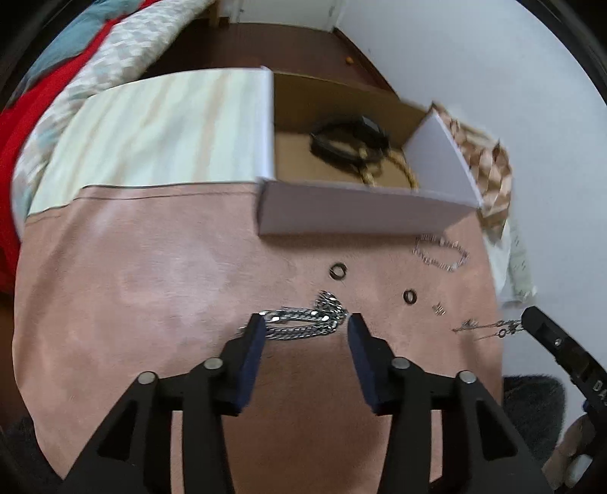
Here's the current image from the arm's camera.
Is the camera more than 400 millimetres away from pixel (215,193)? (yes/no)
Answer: no
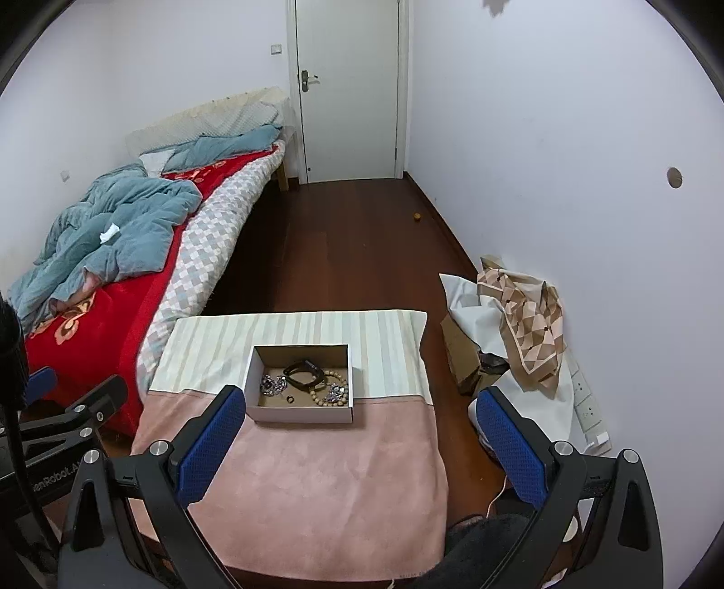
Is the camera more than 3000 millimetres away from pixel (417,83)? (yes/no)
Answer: no
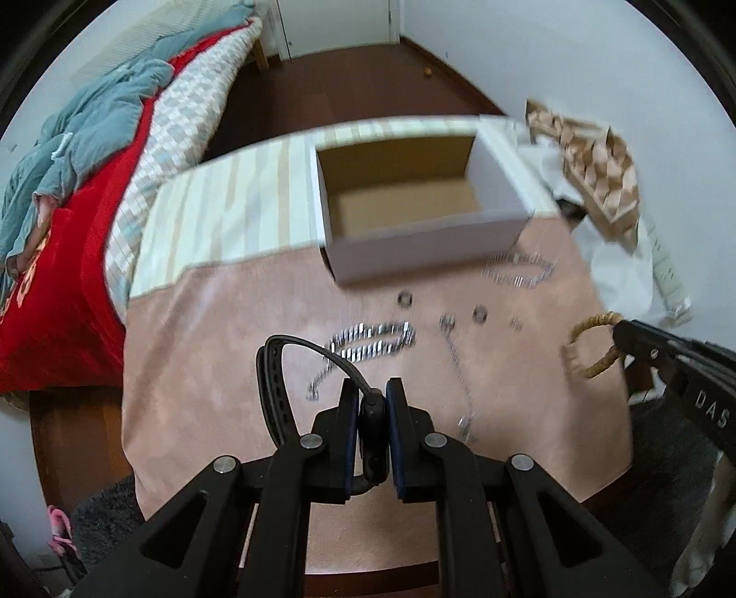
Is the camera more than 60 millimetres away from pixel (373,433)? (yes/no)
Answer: yes
